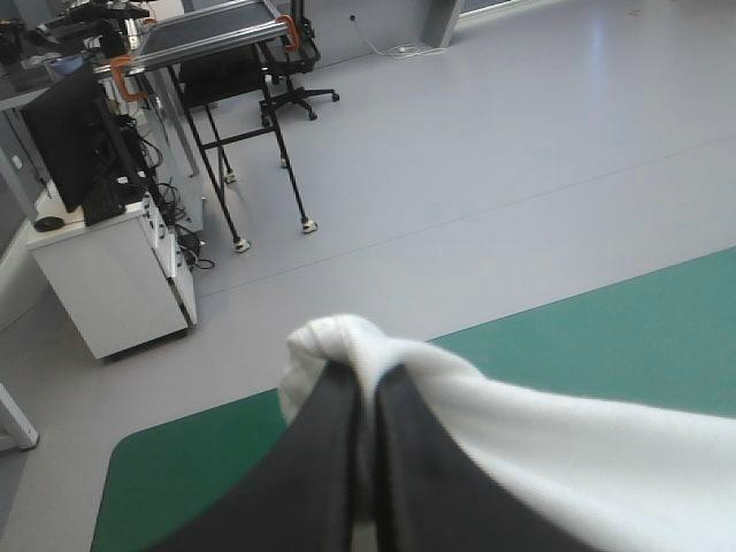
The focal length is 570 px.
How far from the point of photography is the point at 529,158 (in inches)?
117.95

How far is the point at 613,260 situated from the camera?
84.84 inches

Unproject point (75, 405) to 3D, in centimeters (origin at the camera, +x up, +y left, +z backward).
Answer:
(-59.5, 108.6, -216.7)

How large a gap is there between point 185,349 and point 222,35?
1315mm

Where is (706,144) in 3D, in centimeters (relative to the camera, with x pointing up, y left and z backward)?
(49.2, -162.8, -272.6)

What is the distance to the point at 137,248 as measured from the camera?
216.5 centimetres

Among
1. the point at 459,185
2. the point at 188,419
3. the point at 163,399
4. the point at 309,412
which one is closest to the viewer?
the point at 309,412

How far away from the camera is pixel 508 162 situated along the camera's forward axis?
299.9 centimetres

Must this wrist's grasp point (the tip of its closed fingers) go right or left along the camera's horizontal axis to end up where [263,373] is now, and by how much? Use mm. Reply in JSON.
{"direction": "left", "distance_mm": 364}

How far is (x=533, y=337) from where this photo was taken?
0.84m

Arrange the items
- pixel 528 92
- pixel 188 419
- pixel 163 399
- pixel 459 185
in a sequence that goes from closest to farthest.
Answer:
pixel 188 419 → pixel 163 399 → pixel 459 185 → pixel 528 92

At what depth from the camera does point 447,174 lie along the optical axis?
305.3cm

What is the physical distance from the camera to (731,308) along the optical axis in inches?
31.83

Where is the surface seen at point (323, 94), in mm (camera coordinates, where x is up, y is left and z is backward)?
(1267, 326, -4707)

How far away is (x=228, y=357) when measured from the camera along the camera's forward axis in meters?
2.20

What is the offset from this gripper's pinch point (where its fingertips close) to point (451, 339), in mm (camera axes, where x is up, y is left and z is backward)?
(-110, -134, -753)

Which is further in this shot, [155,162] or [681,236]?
[155,162]

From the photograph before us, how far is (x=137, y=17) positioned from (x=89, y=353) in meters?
1.45

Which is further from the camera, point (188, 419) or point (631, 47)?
point (631, 47)

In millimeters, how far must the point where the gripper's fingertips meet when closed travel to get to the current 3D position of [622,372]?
734

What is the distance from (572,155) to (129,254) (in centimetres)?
214.1

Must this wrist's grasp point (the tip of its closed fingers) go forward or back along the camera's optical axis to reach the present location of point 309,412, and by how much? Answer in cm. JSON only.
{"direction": "back", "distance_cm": 2.9}

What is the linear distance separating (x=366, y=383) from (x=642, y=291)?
2.882ft

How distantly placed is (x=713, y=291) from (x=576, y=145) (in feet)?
7.59

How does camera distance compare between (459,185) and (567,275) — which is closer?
(567,275)

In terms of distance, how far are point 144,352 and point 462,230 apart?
1.45 metres

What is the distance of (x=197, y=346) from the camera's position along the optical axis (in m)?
2.30
